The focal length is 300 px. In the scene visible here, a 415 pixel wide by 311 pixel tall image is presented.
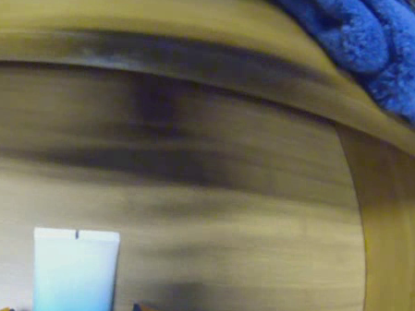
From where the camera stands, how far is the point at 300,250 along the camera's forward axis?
215 mm

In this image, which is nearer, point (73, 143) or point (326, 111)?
point (326, 111)

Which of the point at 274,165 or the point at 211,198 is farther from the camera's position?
the point at 274,165

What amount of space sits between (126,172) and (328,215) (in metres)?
0.177

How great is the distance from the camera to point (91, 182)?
0.179 m

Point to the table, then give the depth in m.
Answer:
[32, 3], 0.090 m

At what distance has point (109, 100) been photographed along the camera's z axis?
0.224 metres

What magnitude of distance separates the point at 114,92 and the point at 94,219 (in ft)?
0.397

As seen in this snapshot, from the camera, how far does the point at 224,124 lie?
25.3 cm

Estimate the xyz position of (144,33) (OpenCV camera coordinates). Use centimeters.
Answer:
(-1.6, -4.6, 9.0)

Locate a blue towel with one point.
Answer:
(374, 41)

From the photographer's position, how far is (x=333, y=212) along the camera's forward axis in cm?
25.1

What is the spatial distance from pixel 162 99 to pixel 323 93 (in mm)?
157

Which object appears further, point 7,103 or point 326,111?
point 7,103

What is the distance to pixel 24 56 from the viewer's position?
0.269 feet

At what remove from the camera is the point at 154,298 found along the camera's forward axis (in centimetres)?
15.4

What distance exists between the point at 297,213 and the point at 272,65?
6.32 inches

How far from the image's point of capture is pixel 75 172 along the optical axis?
0.178 m

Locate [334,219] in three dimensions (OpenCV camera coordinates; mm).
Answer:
(119, 55, 248)
